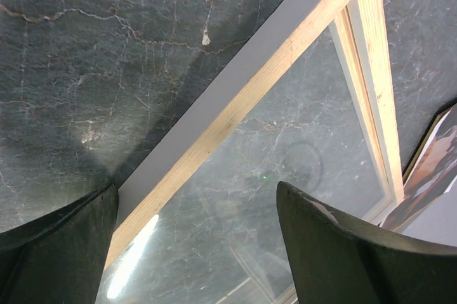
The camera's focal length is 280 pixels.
Q: Need depth of the pane at (207, 258) from the camera.
Options: 16.1 cm | 25.7 cm
A: 25.7 cm
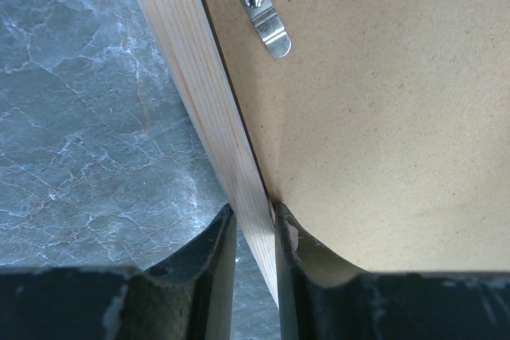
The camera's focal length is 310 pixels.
Q: Need depth of the small metal clip from the camera.
Options: 10.1 cm | 5.1 cm | 39.9 cm | 20.1 cm
A: 10.1 cm
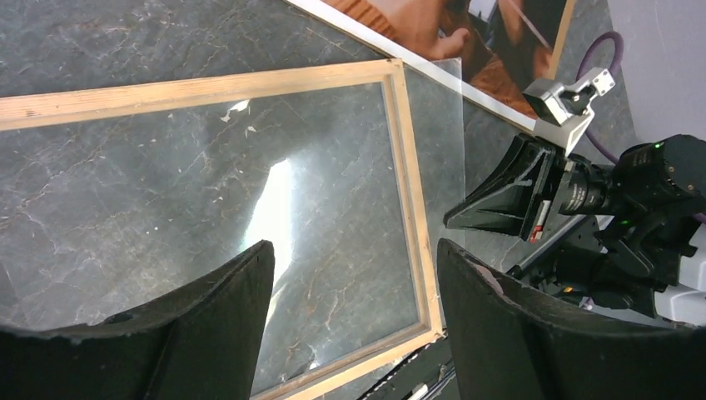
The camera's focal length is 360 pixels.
Q: Need depth of the pane at (143, 193) from the camera.
Options: 31.1 cm | 54.9 cm | 170.9 cm | 96.9 cm
A: 31.1 cm
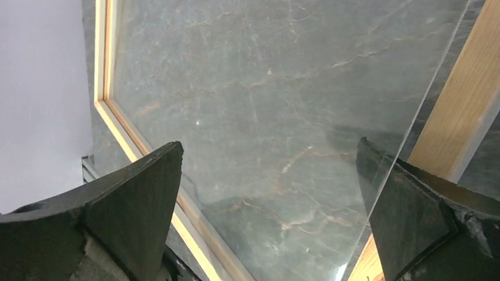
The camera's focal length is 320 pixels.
Q: Need depth of the pane from the camera.
Options: 11.5 cm | 19.4 cm
A: 19.4 cm
